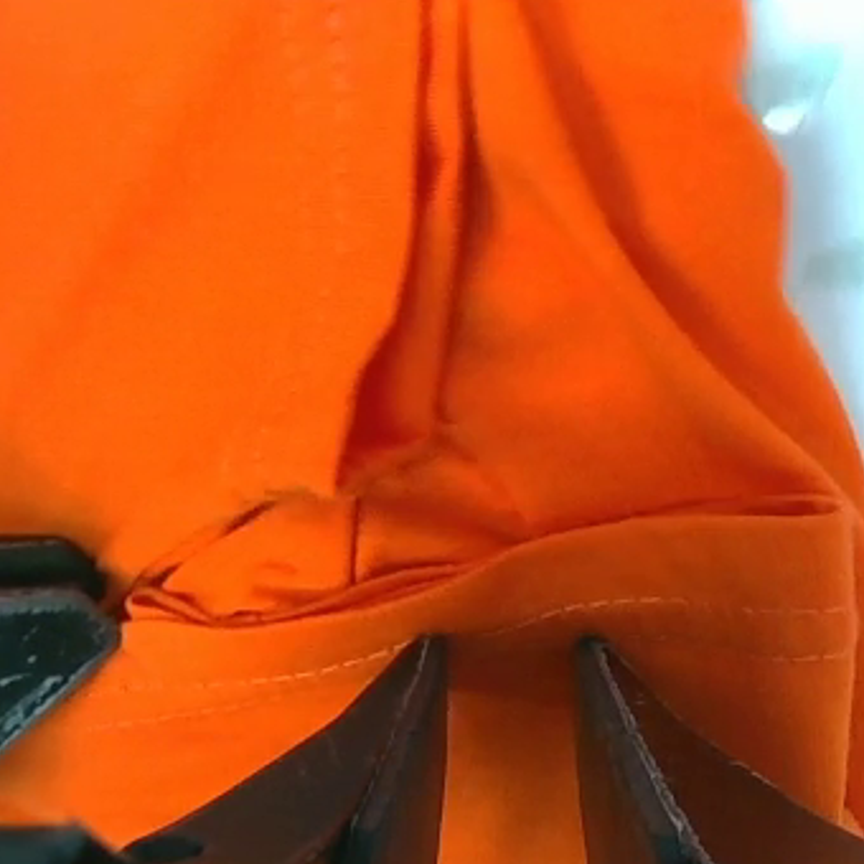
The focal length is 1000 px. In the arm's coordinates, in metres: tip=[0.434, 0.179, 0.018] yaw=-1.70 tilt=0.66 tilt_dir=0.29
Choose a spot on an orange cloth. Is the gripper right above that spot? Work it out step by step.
Orange cloth: pixel (308, 265)
Spot straight below the gripper: (518, 655)
Error right in the picture ≈ -0.030 m
Error up in the picture ≈ 0.058 m
Picture right, in the arm's axes = (cos(yaw), sin(yaw)) = (cos(-1.70), sin(-1.70)) = (-0.129, -0.992)
Picture up, in the arm's axes = (-sin(yaw), cos(yaw)) = (0.992, -0.129)
Move = error right * picture right + error up * picture up = -0.030 * (-0.129, -0.992) + 0.058 * (0.992, -0.129) = (0.061, 0.022) m
Target = tip + move = (0.434, 0.179) + (0.061, 0.022) = (0.495, 0.201) m
Length of the move = sqrt(0.061^2 + 0.022^2) = 0.065 m
Lined up (within 0.02 m)? 0.065 >= 0.02, so no
